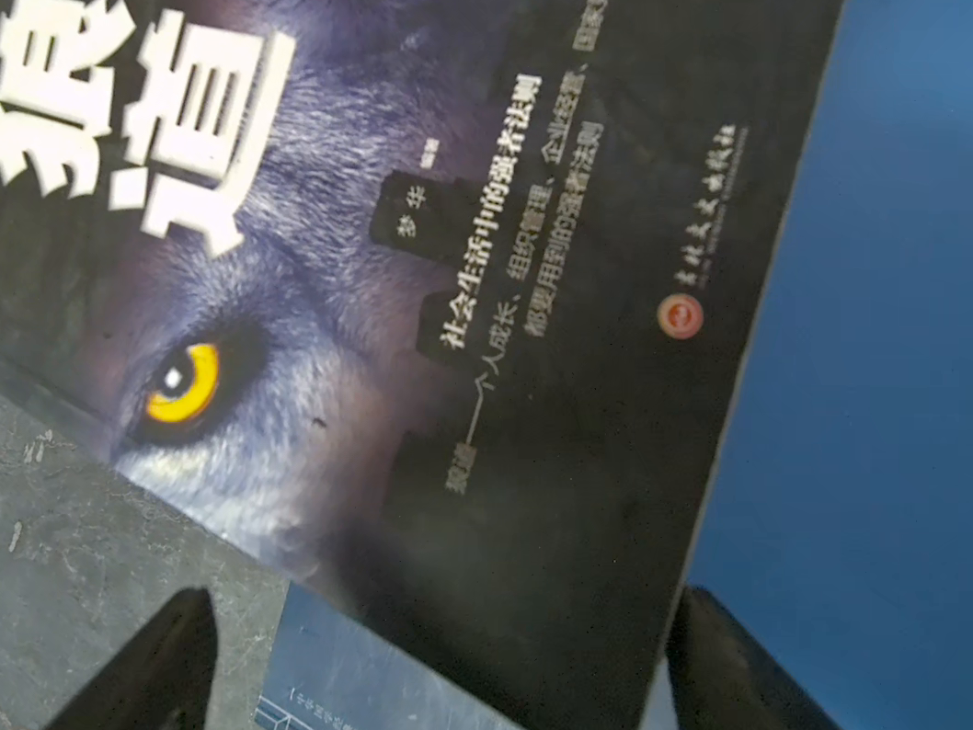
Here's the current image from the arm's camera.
In the gripper frame, the vertical correction needed to align with the black wolf-cover book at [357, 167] is five centimetres up.
Relative to the end effector, the black wolf-cover book falls on the left.
The forward distance from the fingertips along the tool axis to the black wolf-cover book is five centimetres.
